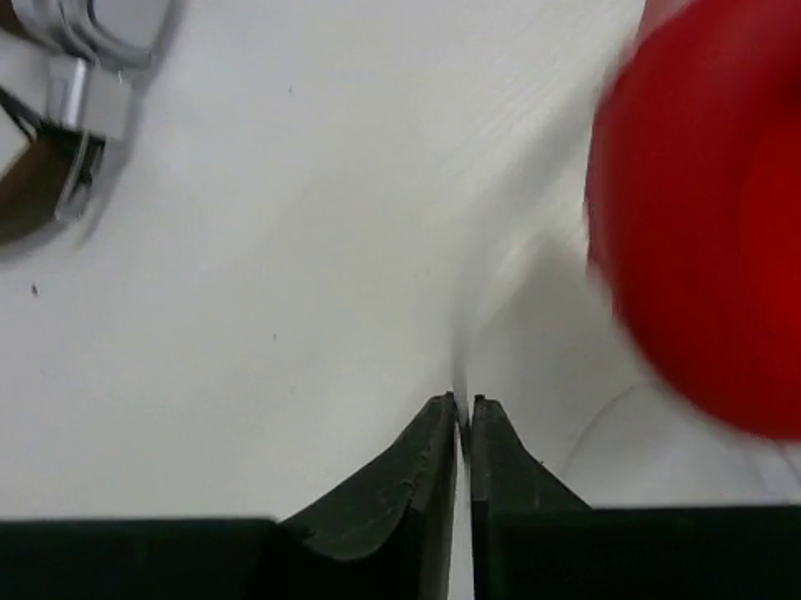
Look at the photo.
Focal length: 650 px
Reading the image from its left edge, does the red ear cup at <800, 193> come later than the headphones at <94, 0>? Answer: yes
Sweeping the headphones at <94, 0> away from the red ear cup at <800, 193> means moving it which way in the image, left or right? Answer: left
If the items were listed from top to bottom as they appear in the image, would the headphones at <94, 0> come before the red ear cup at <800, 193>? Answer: yes
